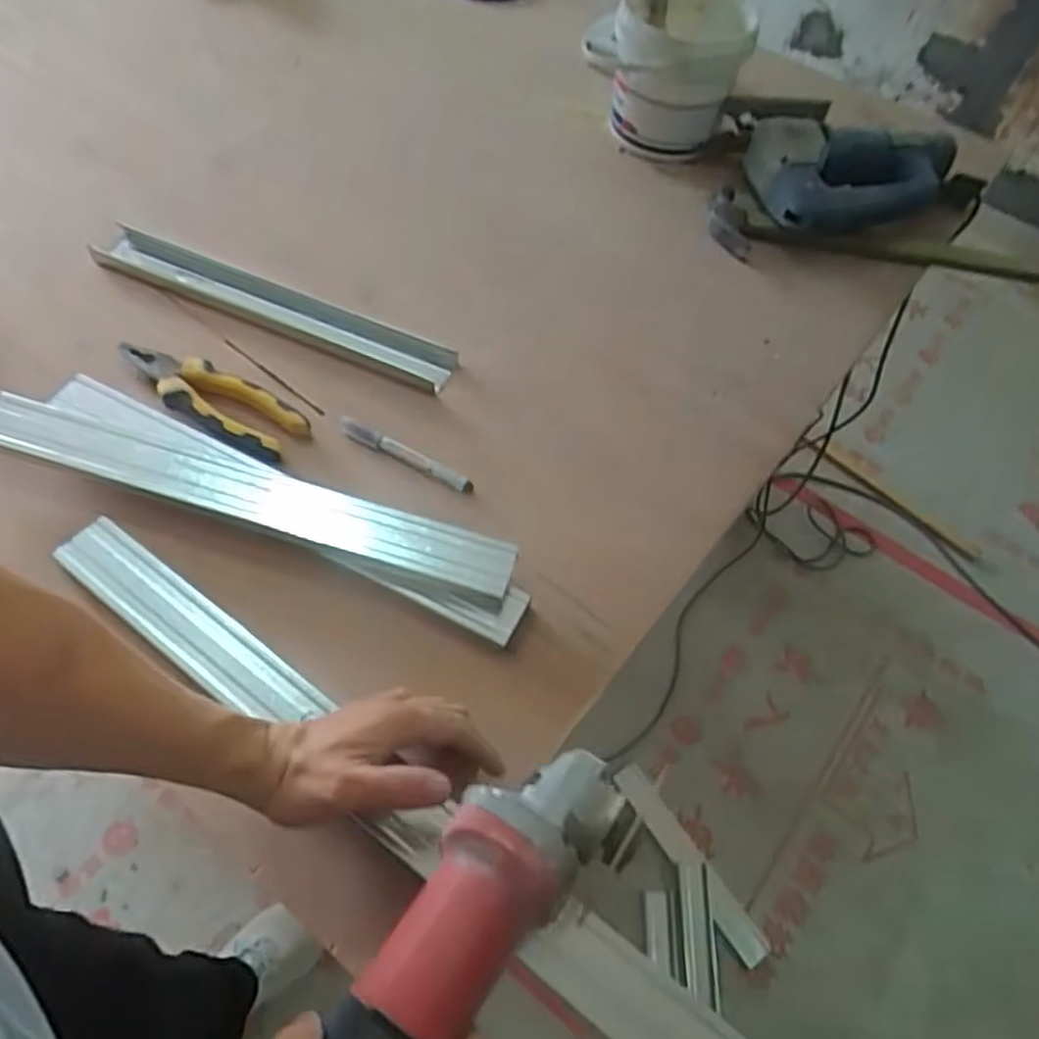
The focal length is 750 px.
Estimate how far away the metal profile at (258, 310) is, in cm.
75.3
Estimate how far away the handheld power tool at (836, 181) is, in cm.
95.3
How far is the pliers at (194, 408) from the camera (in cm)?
67.3
